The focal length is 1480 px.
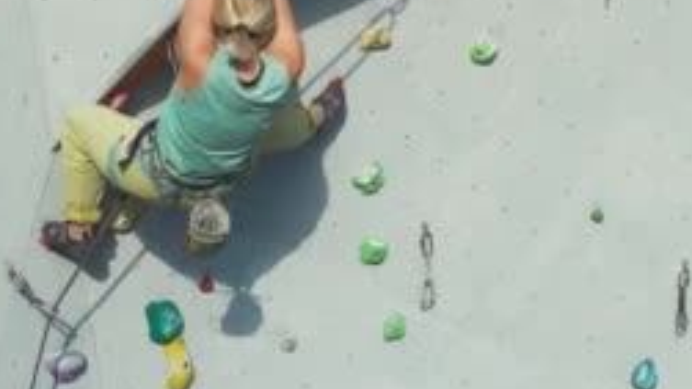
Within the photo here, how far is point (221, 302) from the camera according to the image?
3.75 metres

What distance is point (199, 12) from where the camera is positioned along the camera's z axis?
3.08m

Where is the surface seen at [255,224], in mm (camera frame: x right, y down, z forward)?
(-230, 76, 3779)

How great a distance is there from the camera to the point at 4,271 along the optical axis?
339 centimetres

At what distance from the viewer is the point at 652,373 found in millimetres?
4211

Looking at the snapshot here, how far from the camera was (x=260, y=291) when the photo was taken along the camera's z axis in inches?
150

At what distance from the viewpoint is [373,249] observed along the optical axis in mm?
3890

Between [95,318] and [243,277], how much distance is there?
40cm

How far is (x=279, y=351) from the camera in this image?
3850mm

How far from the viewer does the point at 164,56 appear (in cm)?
339

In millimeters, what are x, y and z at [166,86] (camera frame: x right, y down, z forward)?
(-417, -251, 3460)

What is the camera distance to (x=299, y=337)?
12.7 feet

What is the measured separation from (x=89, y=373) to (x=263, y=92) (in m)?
1.00

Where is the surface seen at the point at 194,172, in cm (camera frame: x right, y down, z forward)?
(-32, -5, 311)
